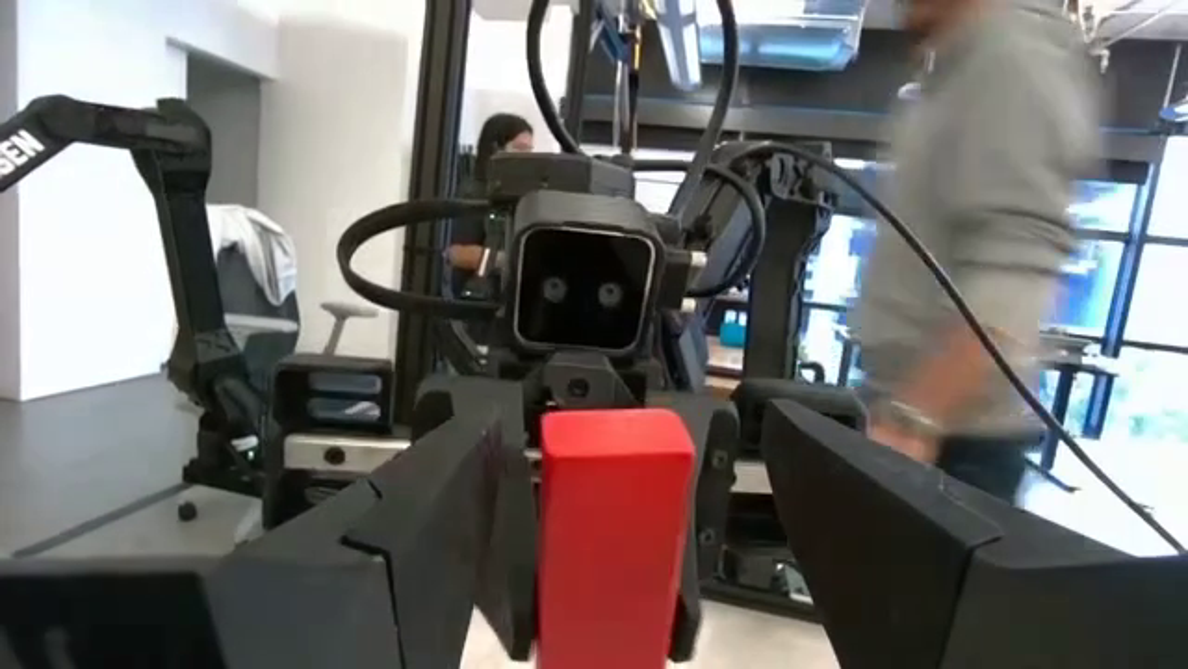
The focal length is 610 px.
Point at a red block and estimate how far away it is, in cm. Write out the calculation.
Position in the image: (617, 482)
Edge pixels: (541, 537), (684, 541)
Size in pixels = √((684 − 541)² + (541 − 537)²) = 143 px
True size ≈ 2.3 cm
Distance = focal length × true size ÷ size in pixels = 610 × 2.3 ÷ 143 = 9.8 cm
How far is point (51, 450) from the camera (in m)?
2.659
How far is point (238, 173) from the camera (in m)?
3.592
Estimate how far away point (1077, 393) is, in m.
3.756
